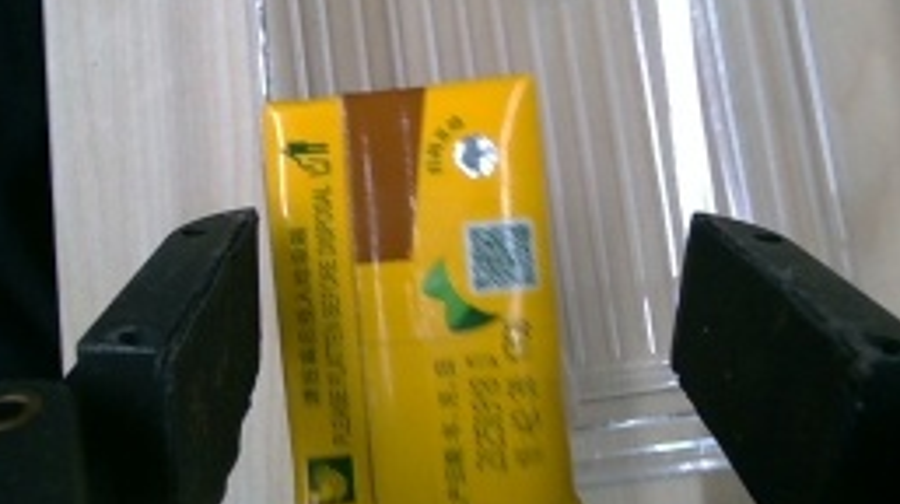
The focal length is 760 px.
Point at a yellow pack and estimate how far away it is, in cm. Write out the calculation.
Pixel: (407, 222)
Edges: (280, 325), (551, 297)
Size in pixels = √((551 - 280)² + (325 - 297)²) = 272 px
Real size ≈ 3.7 cm
Distance from the camera = focal length × real size / size in pixels = 760 × 3.7 / 272 = 10.3 cm
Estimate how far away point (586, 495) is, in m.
0.212
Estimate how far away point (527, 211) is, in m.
0.105
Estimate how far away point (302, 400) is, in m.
0.100
